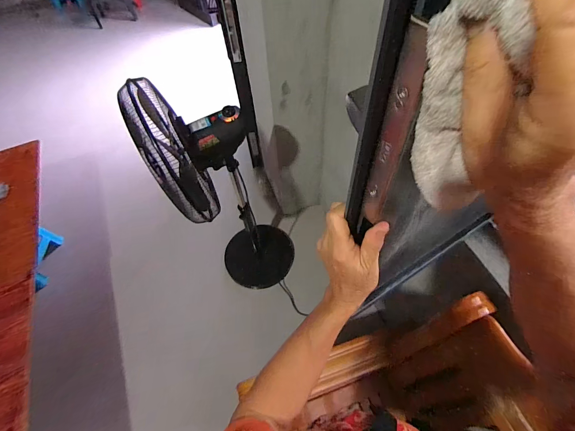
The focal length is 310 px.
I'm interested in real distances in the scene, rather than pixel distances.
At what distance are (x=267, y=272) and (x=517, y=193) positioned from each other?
178.4 centimetres

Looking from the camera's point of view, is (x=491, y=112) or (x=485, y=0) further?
(x=491, y=112)

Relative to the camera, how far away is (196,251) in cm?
206.5

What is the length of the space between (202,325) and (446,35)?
207.9cm

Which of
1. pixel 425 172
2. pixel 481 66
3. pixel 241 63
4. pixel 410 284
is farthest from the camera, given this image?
pixel 241 63

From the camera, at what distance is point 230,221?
208.6cm

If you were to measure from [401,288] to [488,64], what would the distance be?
3.714ft

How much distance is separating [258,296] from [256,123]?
1063 millimetres

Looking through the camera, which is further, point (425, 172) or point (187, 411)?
point (187, 411)

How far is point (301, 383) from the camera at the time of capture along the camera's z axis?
36.6cm

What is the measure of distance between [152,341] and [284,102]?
5.296 feet

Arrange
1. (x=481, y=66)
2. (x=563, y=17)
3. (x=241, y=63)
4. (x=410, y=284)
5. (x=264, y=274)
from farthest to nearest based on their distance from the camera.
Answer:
(x=264, y=274) → (x=241, y=63) → (x=410, y=284) → (x=481, y=66) → (x=563, y=17)

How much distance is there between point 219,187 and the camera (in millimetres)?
2022

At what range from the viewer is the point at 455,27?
140 millimetres

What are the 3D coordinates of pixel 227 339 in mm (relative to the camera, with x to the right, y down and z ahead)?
(-373, 774, 1913)

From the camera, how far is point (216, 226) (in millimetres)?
2081

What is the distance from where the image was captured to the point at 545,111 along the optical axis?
4.87 inches

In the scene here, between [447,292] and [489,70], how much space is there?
3.525 ft

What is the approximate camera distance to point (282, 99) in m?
1.31

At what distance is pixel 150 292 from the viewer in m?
1.95

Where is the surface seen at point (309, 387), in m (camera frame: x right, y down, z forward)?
(0.026, 0.206, 0.368)

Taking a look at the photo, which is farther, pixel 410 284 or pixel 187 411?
pixel 187 411

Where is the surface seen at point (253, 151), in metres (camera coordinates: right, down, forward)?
(-0.236, -0.441, 2.117)
